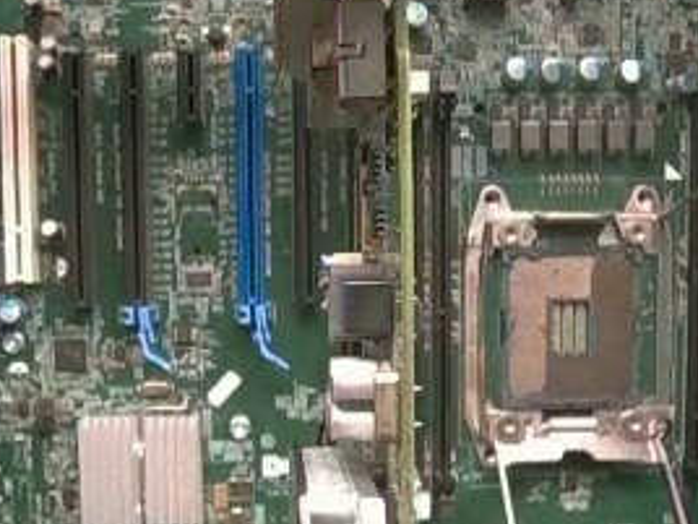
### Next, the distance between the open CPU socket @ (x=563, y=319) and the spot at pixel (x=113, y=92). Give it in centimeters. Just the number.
18.3

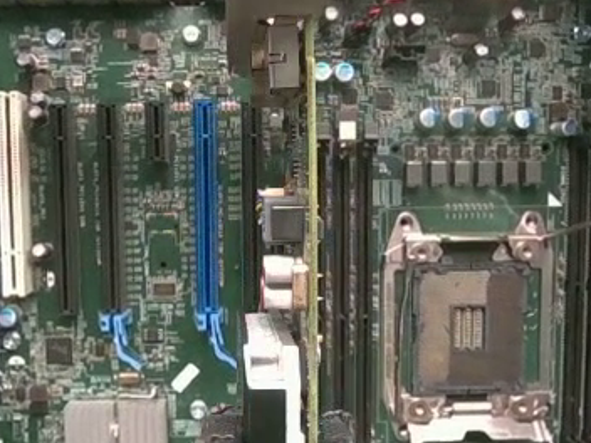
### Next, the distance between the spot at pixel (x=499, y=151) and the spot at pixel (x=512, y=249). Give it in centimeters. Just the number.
4.3

